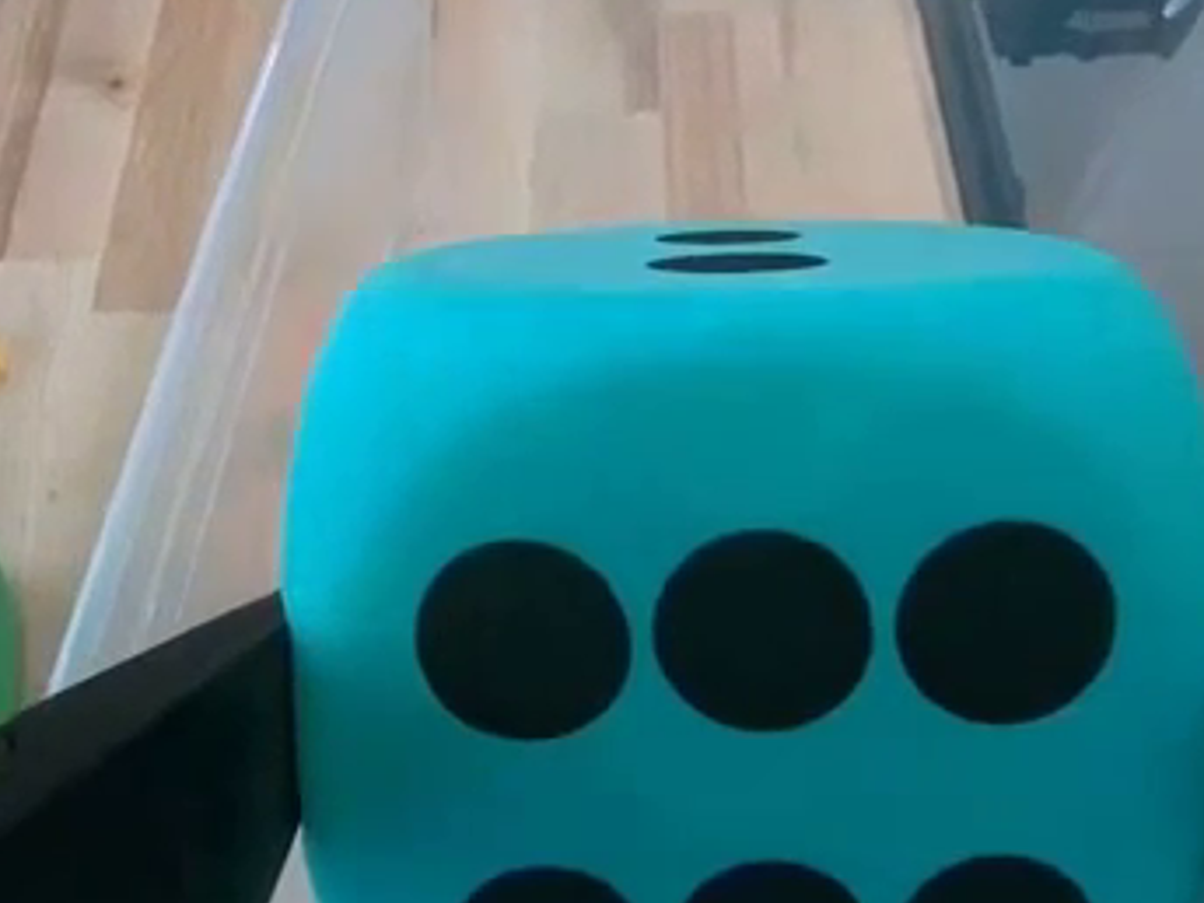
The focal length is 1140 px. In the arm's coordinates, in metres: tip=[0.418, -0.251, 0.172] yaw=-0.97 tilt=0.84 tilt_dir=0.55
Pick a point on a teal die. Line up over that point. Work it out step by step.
Teal die: at (761, 666)
Going straight down, the gripper lands at: (752, 622)
Gap right in the picture ≈ -0.003 m
Gap up in the picture ≈ -0.009 m
Picture right, in the arm's axes = (cos(yaw), sin(yaw)) = (cos(-0.97), sin(-0.97)) = (0.565, -0.825)
Picture up, in the arm's axes = (-sin(yaw), cos(yaw)) = (0.825, 0.565)
Move = gap right · picture right + gap up · picture up = -0.003 · (0.565, -0.825) + (-0.009) · (0.825, 0.565) = (-0.009, -0.003) m
New position = tip + move = (0.418, -0.251) + (-0.009, -0.003) = (0.409, -0.254) m
Length of the move = √((-0.009)² + (-0.003)²) = 0.009 m
Lined up before the move (within 0.02 m)? 0.009 < 0.02, so yes
